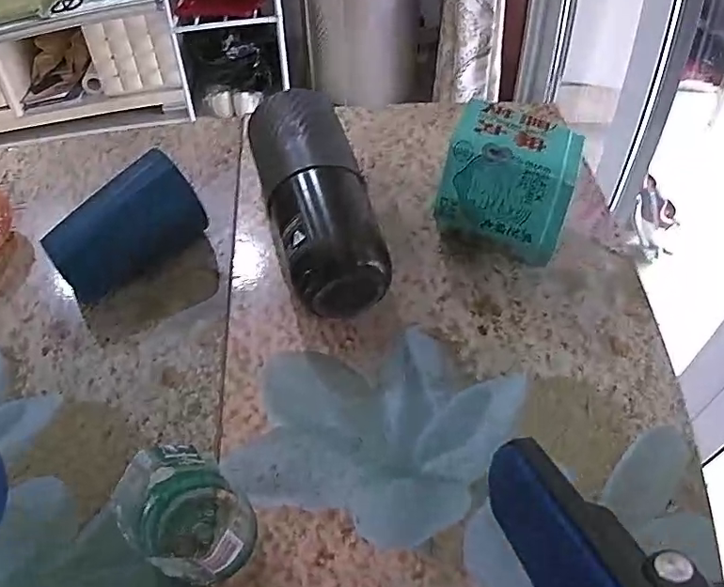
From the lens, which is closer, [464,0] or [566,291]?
[566,291]

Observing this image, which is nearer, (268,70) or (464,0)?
(464,0)

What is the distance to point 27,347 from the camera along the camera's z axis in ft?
1.255

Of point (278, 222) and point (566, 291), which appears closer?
point (278, 222)

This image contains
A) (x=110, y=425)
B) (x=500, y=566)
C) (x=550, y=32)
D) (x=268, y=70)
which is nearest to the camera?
(x=500, y=566)

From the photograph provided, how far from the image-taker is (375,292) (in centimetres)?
38.3

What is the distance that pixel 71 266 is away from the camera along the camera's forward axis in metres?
0.374

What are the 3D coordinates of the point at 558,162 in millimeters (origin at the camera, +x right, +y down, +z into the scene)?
(135, -86, 366)

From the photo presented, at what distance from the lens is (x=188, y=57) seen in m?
1.625

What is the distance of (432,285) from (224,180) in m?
0.206

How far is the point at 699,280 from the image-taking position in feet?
4.534

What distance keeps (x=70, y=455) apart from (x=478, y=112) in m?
0.366

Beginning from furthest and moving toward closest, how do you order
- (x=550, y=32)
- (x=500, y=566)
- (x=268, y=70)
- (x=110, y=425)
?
(x=268, y=70) > (x=550, y=32) > (x=110, y=425) > (x=500, y=566)

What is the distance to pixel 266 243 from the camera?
44.7 centimetres

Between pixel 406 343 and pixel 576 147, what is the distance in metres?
0.181

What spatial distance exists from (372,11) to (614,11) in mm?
737

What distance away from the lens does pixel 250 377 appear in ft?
1.236

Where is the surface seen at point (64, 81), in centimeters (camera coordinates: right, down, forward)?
(-101.6, -75.3, 172.4)

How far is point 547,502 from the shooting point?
0.093m

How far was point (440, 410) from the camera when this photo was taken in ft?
1.199

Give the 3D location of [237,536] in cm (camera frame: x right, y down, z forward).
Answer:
(-5.8, 12.2, 26.4)

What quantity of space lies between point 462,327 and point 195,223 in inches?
8.23

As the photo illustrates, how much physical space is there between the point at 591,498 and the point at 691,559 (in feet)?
0.288
